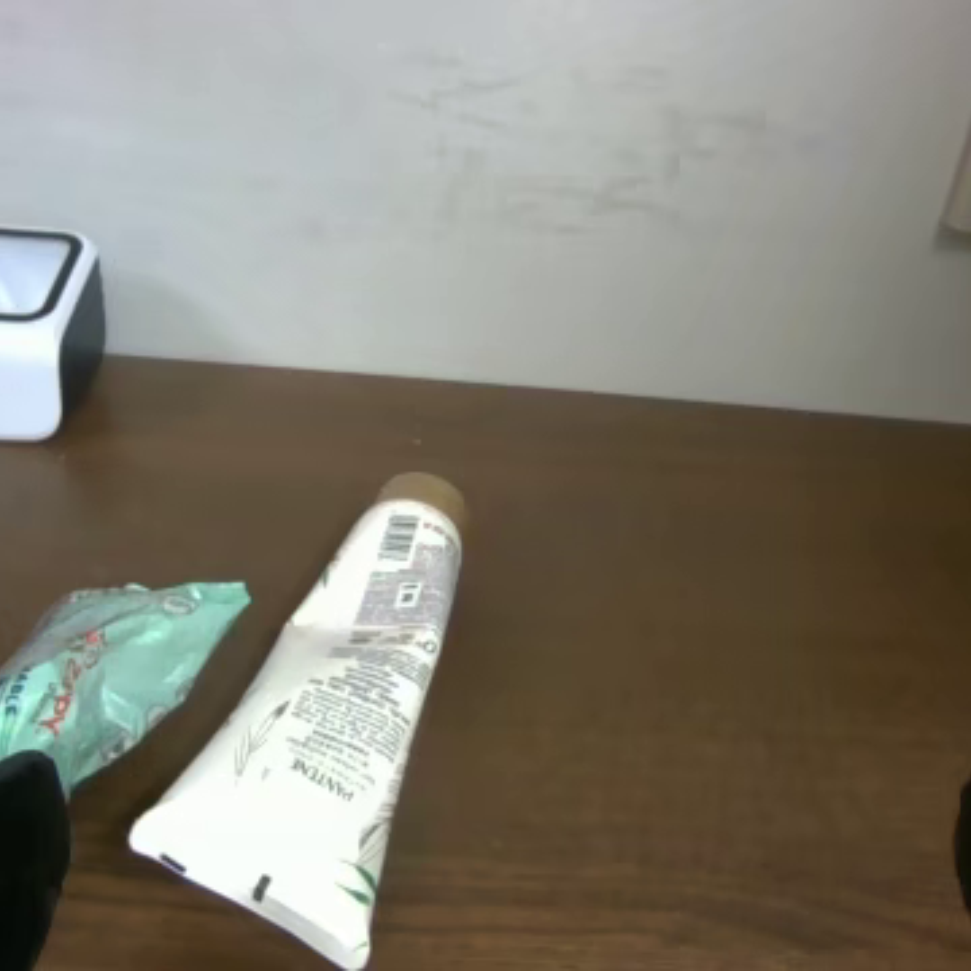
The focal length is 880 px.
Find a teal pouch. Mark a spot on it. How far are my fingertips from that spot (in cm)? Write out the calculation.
Where the fingertips would meet: at (497, 803), depth ≈ 9.5 cm
Teal pouch: at (103, 670), depth ≈ 28.9 cm
Forward = object depth - fingertip depth = 28.9 - 9.5 = 19.4 cm
Right of the fingertips ≈ -13.1 cm
Down from the fingertips ≈ 2.8 cm
Total distance = √(forward² + right² + down²) = √(19.4² + (-13.1)² + 2.8²) = 23.6 cm
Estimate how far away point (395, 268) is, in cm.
60.5
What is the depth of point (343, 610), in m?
0.335
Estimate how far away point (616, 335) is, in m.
0.639
